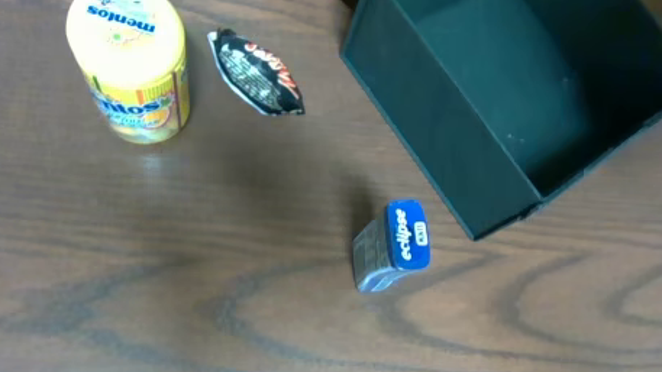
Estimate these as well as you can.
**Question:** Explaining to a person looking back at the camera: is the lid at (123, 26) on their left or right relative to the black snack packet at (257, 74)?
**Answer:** right

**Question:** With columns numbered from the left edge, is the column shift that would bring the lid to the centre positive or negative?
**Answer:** positive

